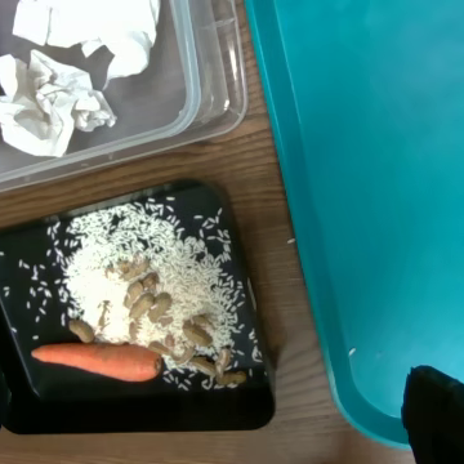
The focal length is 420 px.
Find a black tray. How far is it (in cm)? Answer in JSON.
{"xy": [68, 400], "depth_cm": 40.3}
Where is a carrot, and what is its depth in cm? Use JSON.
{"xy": [129, 362], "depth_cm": 34.3}
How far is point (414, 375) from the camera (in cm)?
9.2
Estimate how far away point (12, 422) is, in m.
0.393
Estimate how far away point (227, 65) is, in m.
0.281
